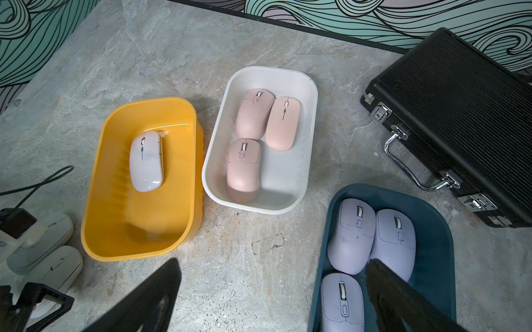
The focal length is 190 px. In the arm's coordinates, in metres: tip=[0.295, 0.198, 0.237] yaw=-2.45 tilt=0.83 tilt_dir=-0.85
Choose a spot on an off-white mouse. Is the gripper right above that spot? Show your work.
Off-white mouse: at (146, 145)
Where the gripper would land: (274, 251)
Gap right in the image ≈ -0.248 m
Gap up in the image ≈ 0.174 m
Image right, in the arm's axes = (cos(yaw), sin(yaw)) = (cos(-2.45), sin(-2.45)) = (-0.770, -0.638)
Image up, in the arm's axes = (-sin(yaw), cos(yaw)) = (0.638, -0.770)
Move = gap right · image right + gap up · image up = -0.248 · (-0.770, -0.638) + 0.174 · (0.638, -0.770) = (0.302, 0.024) m
Goal = tip + move = (0.295, 0.198) + (0.302, 0.024) = (0.597, 0.222) m
Distance to move = √(0.302² + 0.024²) = 0.303 m
Lined up (within 0.02 m)? 0.303 ≥ 0.02, so no
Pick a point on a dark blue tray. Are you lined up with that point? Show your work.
Dark blue tray: at (431, 280)
Where the gripper would land: (274, 251)
Gap right in the image ≈ 0.219 m
Gap up in the image ≈ -0.032 m
Image right, in the arm's axes = (cos(yaw), sin(yaw)) = (cos(-2.45), sin(-2.45)) = (-0.770, -0.638)
Image up, in the arm's axes = (-sin(yaw), cos(yaw)) = (0.638, -0.770)
Move = gap right · image right + gap up · image up = 0.219 · (-0.770, -0.638) + (-0.032) · (0.638, -0.770) = (-0.189, -0.115) m
Goal = tip + move = (0.295, 0.198) + (-0.189, -0.115) = (0.106, 0.083) m
Distance to move = √((-0.189)² + (-0.115)²) = 0.221 m
Lined up (within 0.02 m)? 0.221 ≥ 0.02, so no
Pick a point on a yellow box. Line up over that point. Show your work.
Yellow box: at (135, 225)
Where the gripper would land: (274, 251)
Gap right in the image ≈ -0.249 m
Gap up in the image ≈ 0.037 m
Image right, in the arm's axes = (cos(yaw), sin(yaw)) = (cos(-2.45), sin(-2.45)) = (-0.770, -0.638)
Image up, in the arm's axes = (-sin(yaw), cos(yaw)) = (0.638, -0.770)
Move = gap right · image right + gap up · image up = -0.249 · (-0.770, -0.638) + 0.037 · (0.638, -0.770) = (0.215, 0.130) m
Goal = tip + move = (0.295, 0.198) + (0.215, 0.130) = (0.510, 0.328) m
Distance to move = √(0.215² + 0.130²) = 0.251 m
Lined up before the move (within 0.02 m)? 0.251 ≥ 0.02, so no
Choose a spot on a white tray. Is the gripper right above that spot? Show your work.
White tray: at (285, 166)
Where the gripper would land: (274, 251)
Gap right in the image ≈ 0.021 m
Gap up in the image ≈ 0.140 m
Image right, in the arm's axes = (cos(yaw), sin(yaw)) = (cos(-2.45), sin(-2.45)) = (-0.770, -0.638)
Image up, in the arm's axes = (-sin(yaw), cos(yaw)) = (0.638, -0.770)
Move = gap right · image right + gap up · image up = 0.021 · (-0.770, -0.638) + 0.140 · (0.638, -0.770) = (0.073, -0.121) m
Goal = tip + move = (0.295, 0.198) + (0.073, -0.121) = (0.368, 0.077) m
Distance to move = √(0.073² + (-0.121)²) = 0.141 m
Lined up (within 0.02 m)? 0.141 ≥ 0.02, so no
